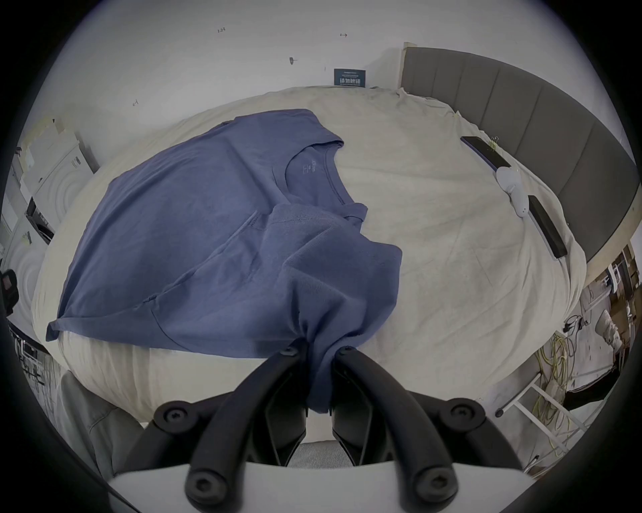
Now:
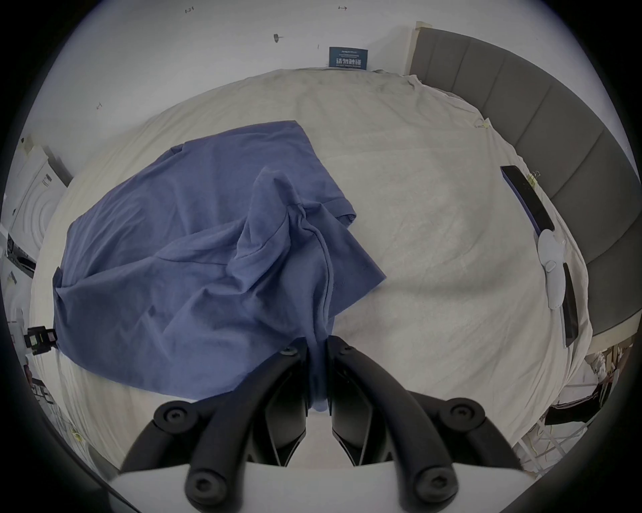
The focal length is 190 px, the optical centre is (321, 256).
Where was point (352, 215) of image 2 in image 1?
[341, 144]
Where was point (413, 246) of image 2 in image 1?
[379, 157]
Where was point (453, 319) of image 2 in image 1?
[411, 187]
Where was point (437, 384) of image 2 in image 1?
[407, 218]
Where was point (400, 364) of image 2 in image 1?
[373, 200]
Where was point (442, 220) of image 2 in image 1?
[401, 150]
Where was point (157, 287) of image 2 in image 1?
[212, 176]
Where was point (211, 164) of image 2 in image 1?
[256, 125]
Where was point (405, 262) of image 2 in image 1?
[373, 161]
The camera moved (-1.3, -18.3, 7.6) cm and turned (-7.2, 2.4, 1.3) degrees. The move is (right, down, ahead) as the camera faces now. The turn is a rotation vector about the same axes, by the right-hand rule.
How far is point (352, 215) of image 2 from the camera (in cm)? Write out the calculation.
Match in image 1: (341, 144)
Lens distortion: too large to triangulate
Estimated depth ≈ 18.0 cm
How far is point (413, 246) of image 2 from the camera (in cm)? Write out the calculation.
Match in image 1: (379, 157)
Lens distortion: too large to triangulate
Estimated depth ≈ 17.2 cm
